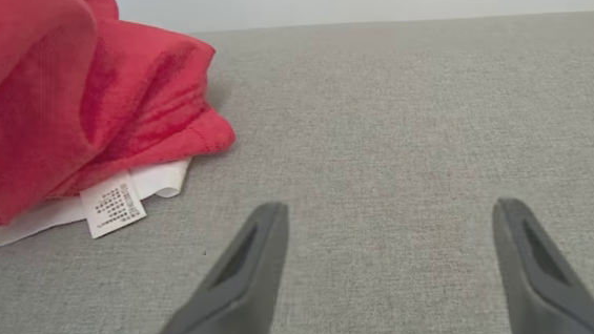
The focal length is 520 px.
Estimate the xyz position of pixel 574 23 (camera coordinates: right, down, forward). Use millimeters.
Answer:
(251, -133, 439)

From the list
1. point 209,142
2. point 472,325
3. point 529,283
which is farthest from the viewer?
point 209,142

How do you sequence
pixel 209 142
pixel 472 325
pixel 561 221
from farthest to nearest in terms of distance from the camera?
pixel 209 142
pixel 561 221
pixel 472 325

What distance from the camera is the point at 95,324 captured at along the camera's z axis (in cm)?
23.5

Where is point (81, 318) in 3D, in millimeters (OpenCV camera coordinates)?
(-89, 65, 238)

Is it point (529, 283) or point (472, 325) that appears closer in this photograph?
point (529, 283)

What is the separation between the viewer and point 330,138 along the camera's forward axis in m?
0.309

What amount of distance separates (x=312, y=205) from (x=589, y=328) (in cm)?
20.1

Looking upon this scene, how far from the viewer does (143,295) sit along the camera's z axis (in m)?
0.241

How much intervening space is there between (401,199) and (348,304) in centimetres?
6.8

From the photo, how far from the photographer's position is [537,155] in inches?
10.62

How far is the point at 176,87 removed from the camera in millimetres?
318

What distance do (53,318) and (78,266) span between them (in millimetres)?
28

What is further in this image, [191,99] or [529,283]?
[191,99]

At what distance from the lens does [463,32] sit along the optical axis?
1.439ft

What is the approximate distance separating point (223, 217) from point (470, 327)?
0.437 ft

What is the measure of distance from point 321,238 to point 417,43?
0.762 ft

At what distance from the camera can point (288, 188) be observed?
28.0cm

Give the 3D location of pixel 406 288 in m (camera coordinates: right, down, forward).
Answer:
(0.047, 0.053, 0.218)

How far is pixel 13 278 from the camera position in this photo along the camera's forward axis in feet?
0.863

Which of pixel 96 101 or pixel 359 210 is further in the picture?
pixel 96 101

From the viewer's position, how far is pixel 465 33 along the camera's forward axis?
1.421 ft
